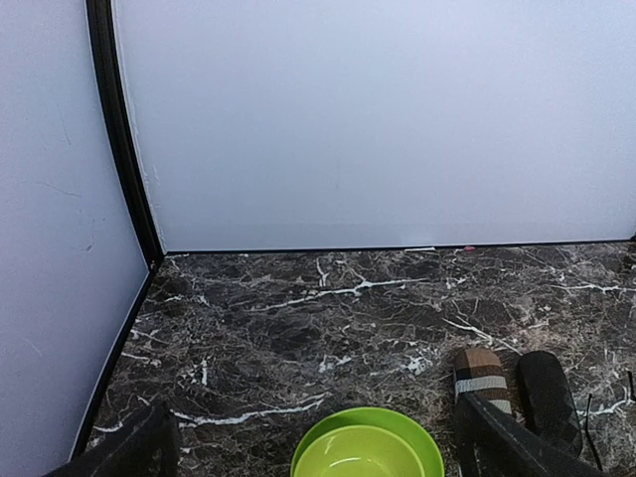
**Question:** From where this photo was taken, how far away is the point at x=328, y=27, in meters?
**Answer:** 0.419

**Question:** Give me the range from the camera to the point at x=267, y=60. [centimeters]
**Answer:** 44.5

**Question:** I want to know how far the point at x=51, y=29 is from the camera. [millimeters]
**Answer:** 290

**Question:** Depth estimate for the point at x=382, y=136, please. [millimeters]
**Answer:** 512

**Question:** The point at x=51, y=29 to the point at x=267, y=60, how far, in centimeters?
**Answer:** 31.2

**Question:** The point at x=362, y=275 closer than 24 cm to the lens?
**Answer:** No.

